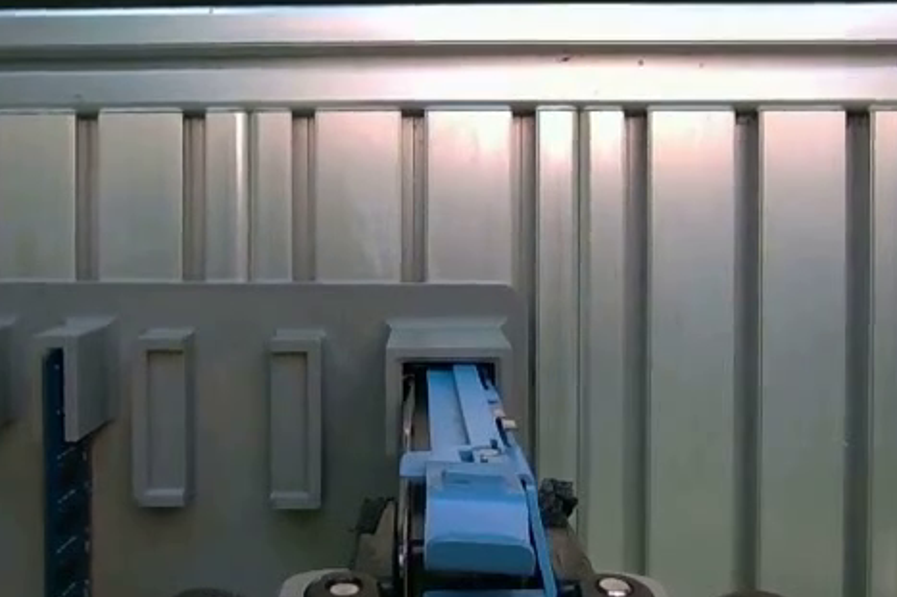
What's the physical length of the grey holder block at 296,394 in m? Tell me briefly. About 0.060 metres, I think.
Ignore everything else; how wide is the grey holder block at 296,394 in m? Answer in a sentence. My estimate is 0.018 metres.
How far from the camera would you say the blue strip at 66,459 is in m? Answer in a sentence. Its depth is about 0.252 metres.
